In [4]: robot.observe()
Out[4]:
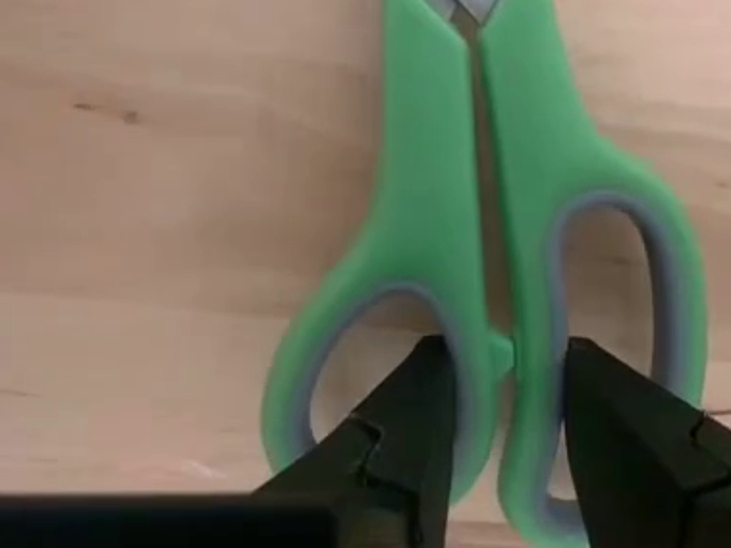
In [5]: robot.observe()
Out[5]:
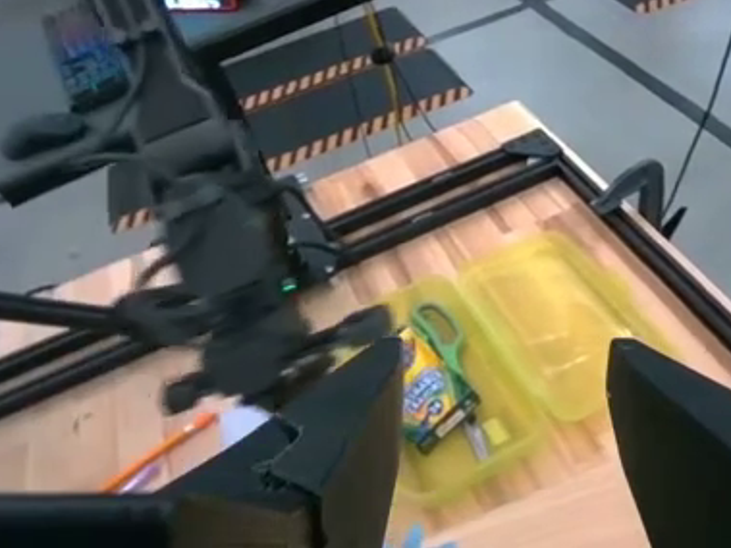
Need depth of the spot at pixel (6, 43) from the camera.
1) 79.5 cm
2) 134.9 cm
2) 134.9 cm
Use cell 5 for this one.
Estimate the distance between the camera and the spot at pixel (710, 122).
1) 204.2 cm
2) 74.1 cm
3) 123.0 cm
1) 204.2 cm
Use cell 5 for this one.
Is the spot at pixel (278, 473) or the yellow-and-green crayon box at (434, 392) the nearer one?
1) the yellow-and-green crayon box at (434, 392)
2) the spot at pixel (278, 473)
2) the spot at pixel (278, 473)
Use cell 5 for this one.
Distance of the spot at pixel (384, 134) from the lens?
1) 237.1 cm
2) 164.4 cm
1) 237.1 cm
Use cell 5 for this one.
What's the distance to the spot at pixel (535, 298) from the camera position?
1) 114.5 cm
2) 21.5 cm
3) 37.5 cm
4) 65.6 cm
4) 65.6 cm
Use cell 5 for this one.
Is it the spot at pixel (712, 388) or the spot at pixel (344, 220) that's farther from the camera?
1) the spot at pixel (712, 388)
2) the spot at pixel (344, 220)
2) the spot at pixel (344, 220)
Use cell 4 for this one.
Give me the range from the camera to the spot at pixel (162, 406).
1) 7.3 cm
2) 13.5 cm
2) 13.5 cm
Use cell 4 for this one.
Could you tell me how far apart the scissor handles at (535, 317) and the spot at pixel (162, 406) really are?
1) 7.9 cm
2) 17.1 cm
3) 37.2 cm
1) 7.9 cm
